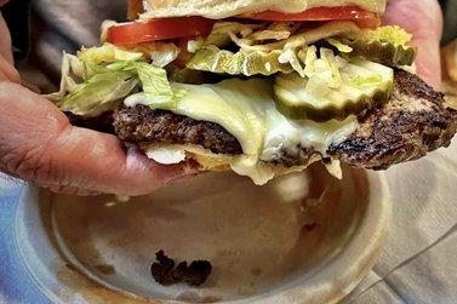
In this picture, how far from the camera is the beef patty, in meters? -> 0.330
I need the length of the beef patty. Use meters. -> 0.134
Could you work out the distance between the tomato slice at <320, 16> and the beef patty at <361, 148>, in meters? -> 0.058
